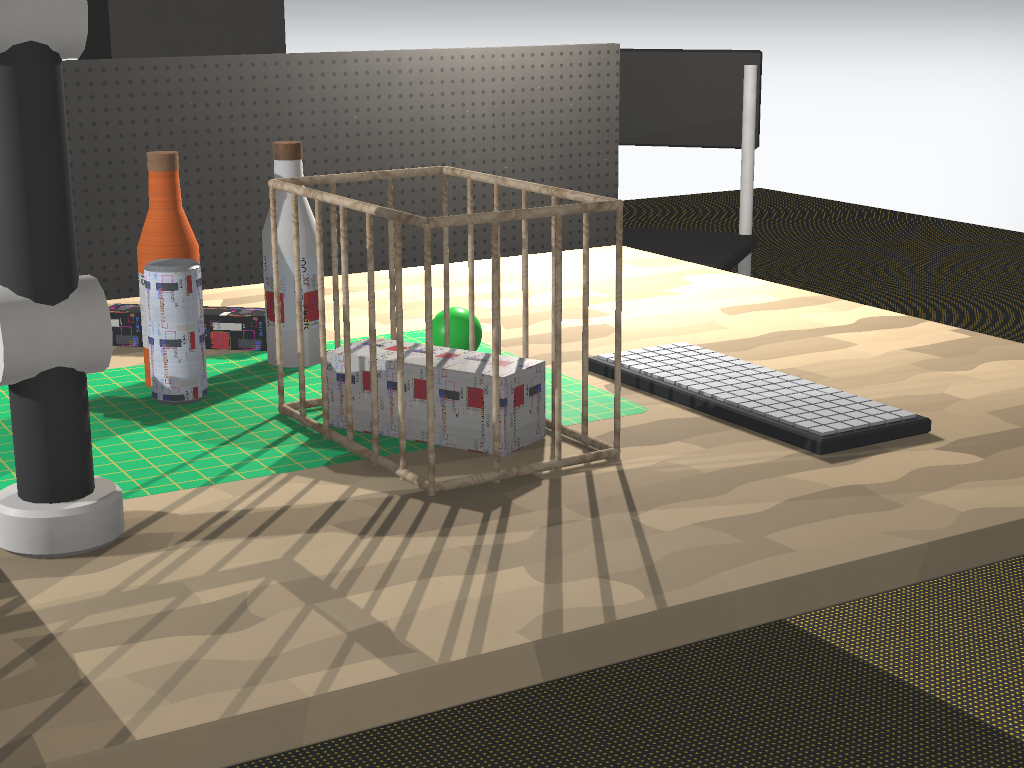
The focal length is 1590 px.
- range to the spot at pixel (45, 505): 3.7 feet
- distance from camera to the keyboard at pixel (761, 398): 4.8 feet
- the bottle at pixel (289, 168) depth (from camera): 5.3 feet
